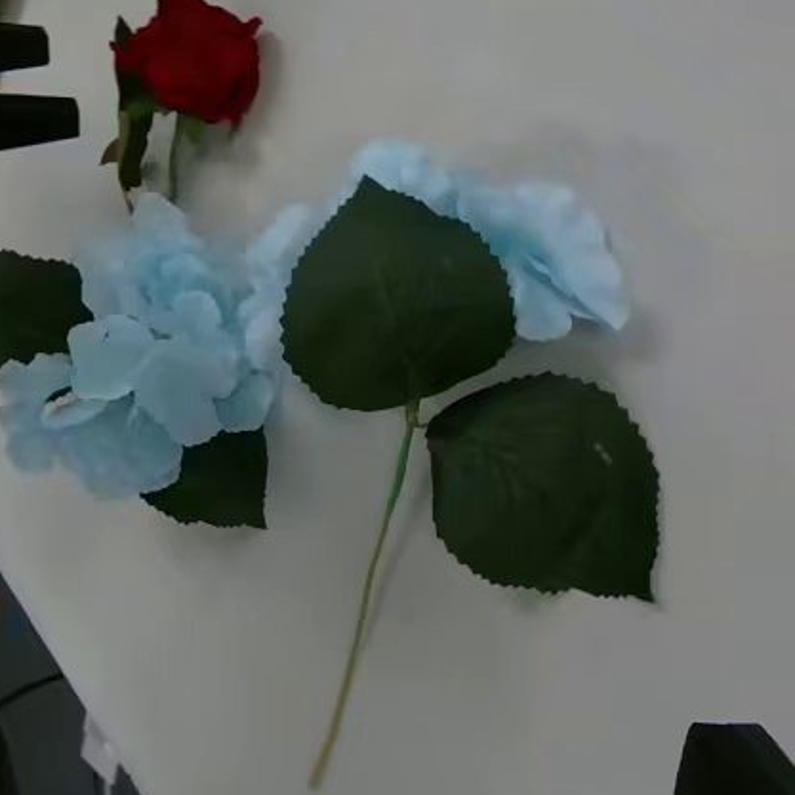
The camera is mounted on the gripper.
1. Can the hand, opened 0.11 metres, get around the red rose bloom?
yes
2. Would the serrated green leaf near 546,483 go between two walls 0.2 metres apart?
yes
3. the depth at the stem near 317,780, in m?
0.380
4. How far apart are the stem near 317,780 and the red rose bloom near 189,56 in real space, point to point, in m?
0.398
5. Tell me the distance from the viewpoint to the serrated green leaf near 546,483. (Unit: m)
0.284
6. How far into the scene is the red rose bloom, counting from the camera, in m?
0.425
